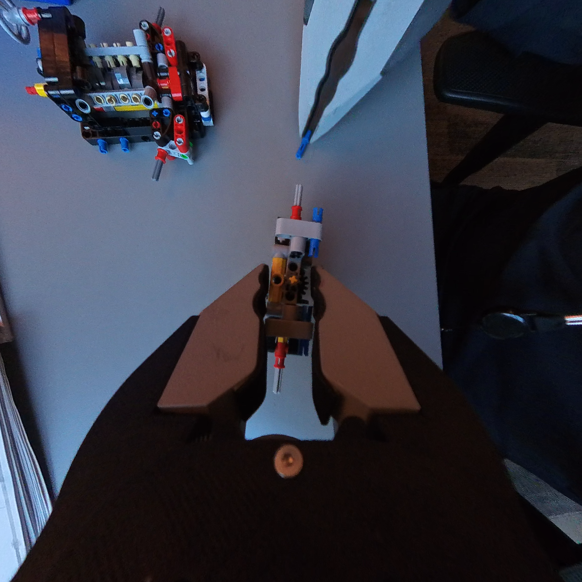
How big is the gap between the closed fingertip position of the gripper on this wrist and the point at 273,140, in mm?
126

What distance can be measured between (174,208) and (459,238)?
314 mm

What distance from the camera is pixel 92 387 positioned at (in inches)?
7.13

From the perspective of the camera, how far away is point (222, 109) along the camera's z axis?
0.20m

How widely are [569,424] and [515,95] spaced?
33.0 cm

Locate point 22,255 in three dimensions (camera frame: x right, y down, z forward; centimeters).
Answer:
(-19.8, -2.6, 18.0)

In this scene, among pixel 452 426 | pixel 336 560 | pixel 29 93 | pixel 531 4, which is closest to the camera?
pixel 336 560

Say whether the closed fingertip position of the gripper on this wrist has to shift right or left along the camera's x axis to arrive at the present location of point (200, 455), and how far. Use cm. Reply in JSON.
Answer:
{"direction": "left", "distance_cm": 1.8}

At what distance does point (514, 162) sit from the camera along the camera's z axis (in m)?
1.02

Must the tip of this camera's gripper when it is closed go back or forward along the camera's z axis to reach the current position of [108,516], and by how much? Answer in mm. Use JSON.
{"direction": "back", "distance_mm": 110}

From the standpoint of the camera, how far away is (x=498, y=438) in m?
0.27

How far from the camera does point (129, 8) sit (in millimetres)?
198

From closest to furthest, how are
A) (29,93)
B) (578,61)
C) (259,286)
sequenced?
(259,286) < (29,93) < (578,61)

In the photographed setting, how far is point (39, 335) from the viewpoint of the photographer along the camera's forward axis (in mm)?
178

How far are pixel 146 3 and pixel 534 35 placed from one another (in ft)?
1.16

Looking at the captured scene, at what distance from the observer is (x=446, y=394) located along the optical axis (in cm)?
6.7

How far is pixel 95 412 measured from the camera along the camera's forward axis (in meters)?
0.18

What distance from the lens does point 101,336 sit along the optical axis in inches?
7.23

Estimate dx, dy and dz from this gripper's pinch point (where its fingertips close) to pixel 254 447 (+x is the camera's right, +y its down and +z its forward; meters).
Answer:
(-0.007, 0.048, -0.100)

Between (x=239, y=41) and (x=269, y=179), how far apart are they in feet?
0.40

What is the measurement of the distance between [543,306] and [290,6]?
339 mm

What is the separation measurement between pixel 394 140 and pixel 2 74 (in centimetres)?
31.4

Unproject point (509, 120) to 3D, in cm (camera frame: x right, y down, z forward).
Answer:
(31.3, -24.3, 34.9)

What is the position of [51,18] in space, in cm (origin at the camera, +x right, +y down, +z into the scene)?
(-14.2, -16.1, 14.5)

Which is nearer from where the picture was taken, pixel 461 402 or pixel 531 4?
pixel 461 402

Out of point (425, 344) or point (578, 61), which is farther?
point (578, 61)

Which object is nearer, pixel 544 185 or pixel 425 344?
pixel 425 344
